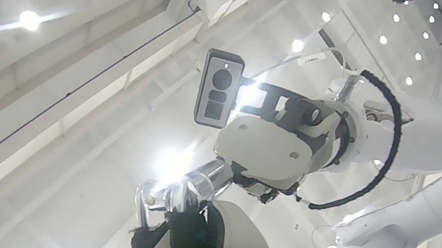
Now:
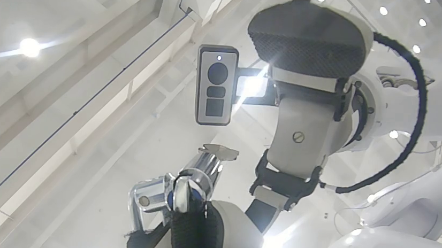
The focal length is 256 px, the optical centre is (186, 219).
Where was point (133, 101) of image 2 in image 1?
[129, 91]
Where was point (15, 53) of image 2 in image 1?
[14, 26]
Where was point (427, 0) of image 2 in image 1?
[425, 35]
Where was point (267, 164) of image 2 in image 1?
moved
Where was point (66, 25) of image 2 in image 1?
[70, 3]
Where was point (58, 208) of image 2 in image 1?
[39, 189]
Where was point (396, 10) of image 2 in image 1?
[395, 41]
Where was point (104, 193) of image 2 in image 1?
[88, 180]
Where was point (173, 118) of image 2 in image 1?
[168, 115]
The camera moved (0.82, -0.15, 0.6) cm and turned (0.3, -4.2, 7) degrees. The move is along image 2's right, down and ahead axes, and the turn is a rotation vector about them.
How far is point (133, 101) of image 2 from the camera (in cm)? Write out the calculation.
In image 1: (129, 91)
Lens distortion: small
Without the rotation = (129, 91) rotated by (-0.3, 4.2, -7) degrees = (134, 101)
Parallax in x = 134 - 133 = 1 px, too small to triangulate
Depth: about 369.5 cm
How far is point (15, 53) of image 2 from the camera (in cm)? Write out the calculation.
In image 1: (14, 26)
Lens distortion: too large to triangulate
Depth: about 301.6 cm
